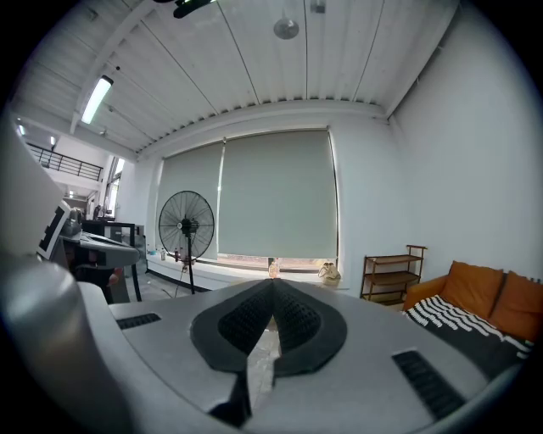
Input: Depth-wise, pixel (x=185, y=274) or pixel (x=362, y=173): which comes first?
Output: pixel (x=362, y=173)
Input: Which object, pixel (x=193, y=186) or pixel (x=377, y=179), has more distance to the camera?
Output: pixel (x=193, y=186)
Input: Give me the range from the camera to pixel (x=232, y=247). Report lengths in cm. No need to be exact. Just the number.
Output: 183
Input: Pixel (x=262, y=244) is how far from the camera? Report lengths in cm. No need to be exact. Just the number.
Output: 176
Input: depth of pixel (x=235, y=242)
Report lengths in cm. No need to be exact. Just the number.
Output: 183
